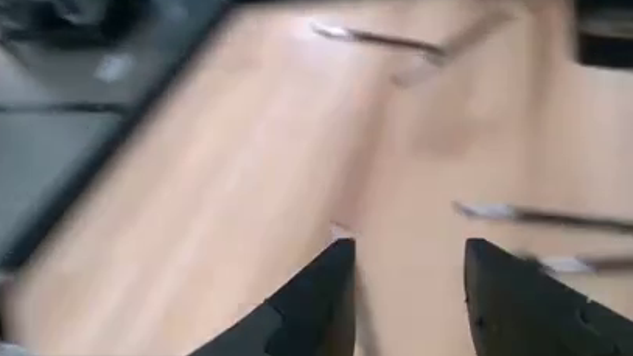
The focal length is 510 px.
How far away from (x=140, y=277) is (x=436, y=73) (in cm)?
30.1

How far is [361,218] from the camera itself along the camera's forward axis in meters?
0.364

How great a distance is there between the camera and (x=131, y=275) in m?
0.400

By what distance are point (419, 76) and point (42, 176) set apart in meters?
2.087

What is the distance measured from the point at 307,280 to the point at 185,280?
31.5cm

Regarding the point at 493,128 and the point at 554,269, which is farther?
the point at 493,128

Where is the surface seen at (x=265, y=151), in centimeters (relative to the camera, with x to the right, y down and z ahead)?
(-4.4, -2.3, 45.3)

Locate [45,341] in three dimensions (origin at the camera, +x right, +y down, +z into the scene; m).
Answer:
(-0.193, 0.118, 0.381)

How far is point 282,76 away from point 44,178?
1937mm

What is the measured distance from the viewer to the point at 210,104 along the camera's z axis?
0.534 m

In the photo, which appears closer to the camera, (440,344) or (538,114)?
(440,344)

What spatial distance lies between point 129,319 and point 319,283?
32.7cm

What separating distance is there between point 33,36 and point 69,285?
3.056 m

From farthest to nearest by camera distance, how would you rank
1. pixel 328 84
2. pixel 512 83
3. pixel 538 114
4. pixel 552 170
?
pixel 328 84
pixel 512 83
pixel 538 114
pixel 552 170

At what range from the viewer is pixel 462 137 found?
386 mm

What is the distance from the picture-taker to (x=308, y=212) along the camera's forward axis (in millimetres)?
385

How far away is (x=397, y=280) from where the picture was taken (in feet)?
1.045

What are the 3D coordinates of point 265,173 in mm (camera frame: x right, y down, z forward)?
(-42, -4, 433)

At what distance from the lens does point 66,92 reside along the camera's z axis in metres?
2.624

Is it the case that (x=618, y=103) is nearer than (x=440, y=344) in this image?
No

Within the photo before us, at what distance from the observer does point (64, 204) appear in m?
0.478

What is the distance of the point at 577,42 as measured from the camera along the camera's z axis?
0.201 metres

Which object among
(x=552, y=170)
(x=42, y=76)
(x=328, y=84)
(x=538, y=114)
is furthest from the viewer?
(x=42, y=76)
